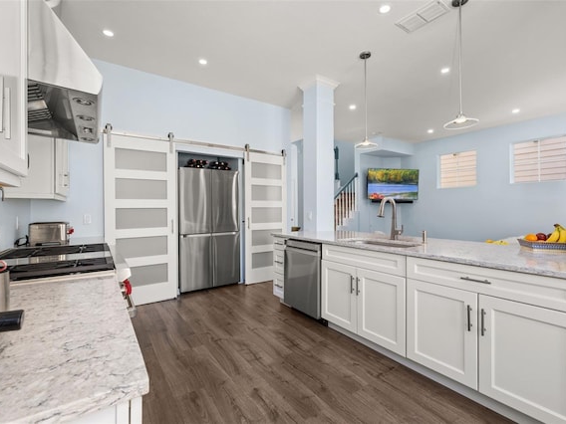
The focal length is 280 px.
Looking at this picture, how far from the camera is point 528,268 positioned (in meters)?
1.45

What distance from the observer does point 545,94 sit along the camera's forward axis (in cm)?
442

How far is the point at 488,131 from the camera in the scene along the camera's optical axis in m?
6.36

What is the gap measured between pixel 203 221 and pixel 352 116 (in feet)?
11.7

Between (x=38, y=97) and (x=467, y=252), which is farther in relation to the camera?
(x=467, y=252)

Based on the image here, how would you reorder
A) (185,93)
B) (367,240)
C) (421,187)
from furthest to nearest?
(421,187), (185,93), (367,240)

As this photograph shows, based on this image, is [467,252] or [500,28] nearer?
[467,252]

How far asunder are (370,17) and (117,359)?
319 cm

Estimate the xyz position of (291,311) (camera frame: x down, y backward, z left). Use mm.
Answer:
(1198, -3354, -107)

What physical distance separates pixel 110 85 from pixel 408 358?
4300mm

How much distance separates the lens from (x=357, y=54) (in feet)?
10.6

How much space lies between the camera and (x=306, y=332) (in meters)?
2.76

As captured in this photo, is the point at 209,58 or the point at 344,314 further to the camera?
the point at 209,58

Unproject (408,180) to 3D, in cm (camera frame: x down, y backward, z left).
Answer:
(-87, -766, -349)

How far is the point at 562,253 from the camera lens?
1.86m

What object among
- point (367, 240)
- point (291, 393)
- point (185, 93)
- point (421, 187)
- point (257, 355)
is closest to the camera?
point (291, 393)

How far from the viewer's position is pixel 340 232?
358cm

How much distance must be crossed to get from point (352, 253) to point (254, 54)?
2540 millimetres

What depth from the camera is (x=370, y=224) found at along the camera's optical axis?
791 cm

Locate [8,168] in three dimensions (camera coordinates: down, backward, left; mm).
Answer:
(-115, -752, 725)

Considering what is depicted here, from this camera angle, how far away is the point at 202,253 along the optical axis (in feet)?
13.7

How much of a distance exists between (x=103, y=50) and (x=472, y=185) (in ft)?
24.9

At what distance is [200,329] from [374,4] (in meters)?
3.50
